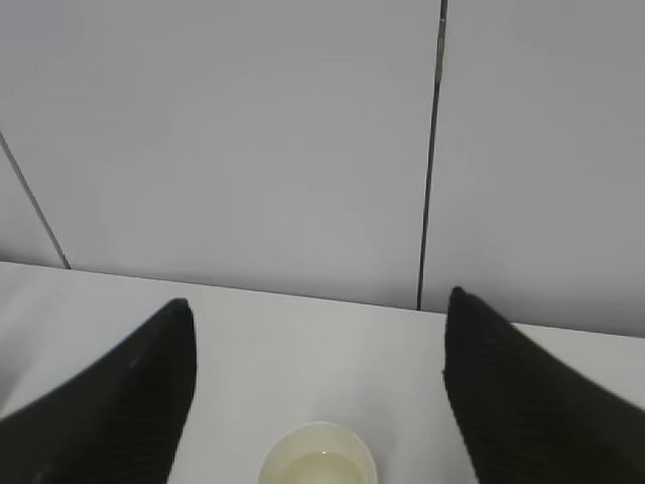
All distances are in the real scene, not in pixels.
Going straight from point x=245, y=231 to point x=194, y=418 covers 18cm.
The paper cup near x=317, y=463 sits 33cm from the camera.
From the paper cup near x=317, y=463 to point x=519, y=183 it is 26cm.
Of point x=239, y=469 and point x=29, y=379, the camera is farther from point x=29, y=379.
Comparing point x=519, y=183 and point x=245, y=231, the more distant object is point x=245, y=231.
Of point x=428, y=134 and point x=599, y=59, the one nearer the lens is point x=599, y=59.
Looking through the camera, point x=194, y=418 is about 42cm away.
Straight-line distance, point x=428, y=134 to point x=599, y=59: 12cm.
